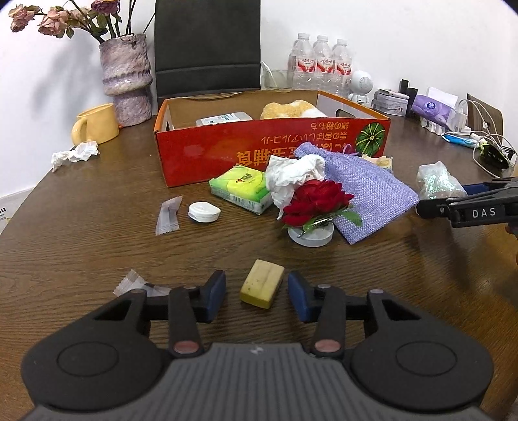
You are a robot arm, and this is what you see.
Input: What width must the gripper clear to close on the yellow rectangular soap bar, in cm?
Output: 2 cm
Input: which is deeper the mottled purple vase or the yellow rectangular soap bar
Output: the mottled purple vase
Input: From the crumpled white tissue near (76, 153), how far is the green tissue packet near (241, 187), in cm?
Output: 38 cm
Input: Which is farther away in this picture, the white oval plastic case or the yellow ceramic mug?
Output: the yellow ceramic mug
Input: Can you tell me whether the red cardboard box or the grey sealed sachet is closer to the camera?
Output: the grey sealed sachet
